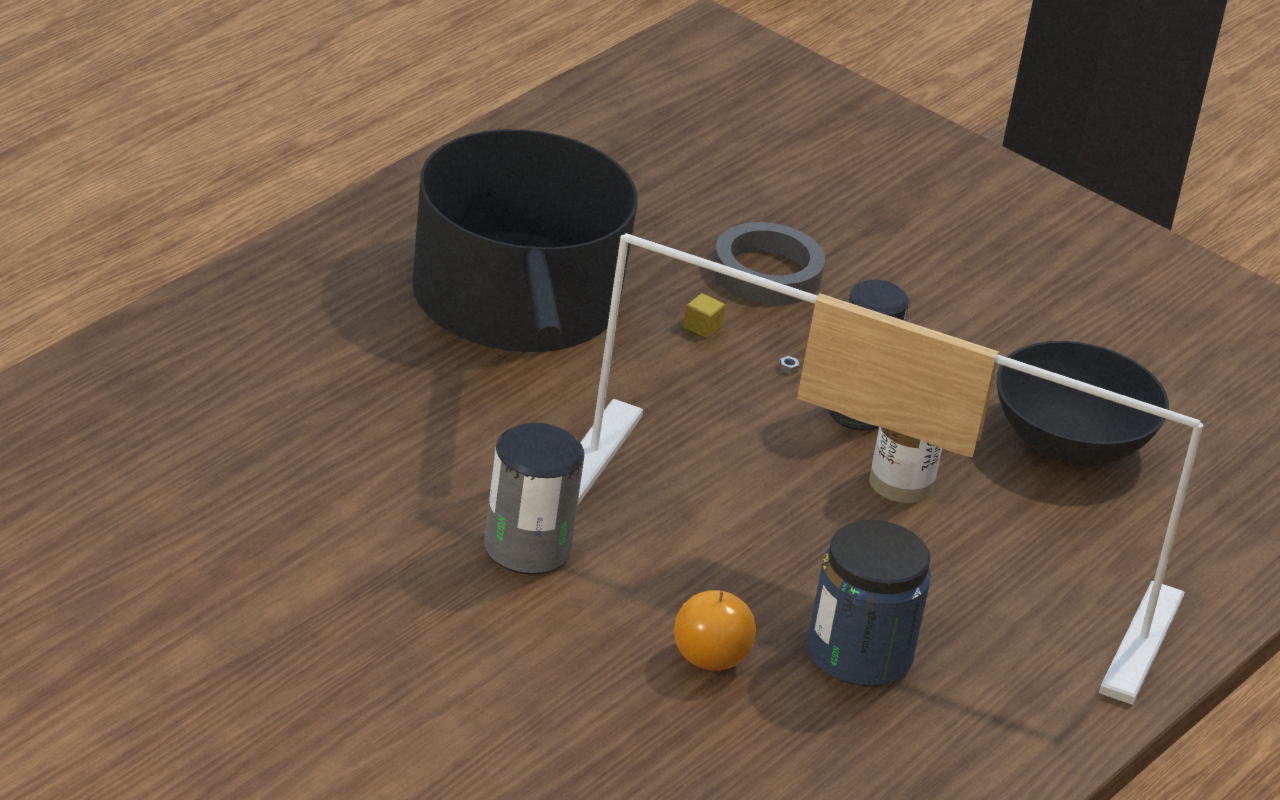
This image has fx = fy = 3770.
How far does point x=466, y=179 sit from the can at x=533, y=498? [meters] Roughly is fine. 0.5 meters
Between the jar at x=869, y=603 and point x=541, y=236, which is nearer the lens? The jar at x=869, y=603
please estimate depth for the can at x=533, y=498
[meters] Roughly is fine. 3.1 meters
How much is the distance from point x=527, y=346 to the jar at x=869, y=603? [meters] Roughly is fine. 0.5 meters
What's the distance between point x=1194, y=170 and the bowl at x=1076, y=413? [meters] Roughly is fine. 1.7 meters
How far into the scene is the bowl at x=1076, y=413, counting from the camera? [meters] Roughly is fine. 3.4 meters
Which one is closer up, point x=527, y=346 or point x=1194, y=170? Point x=527, y=346
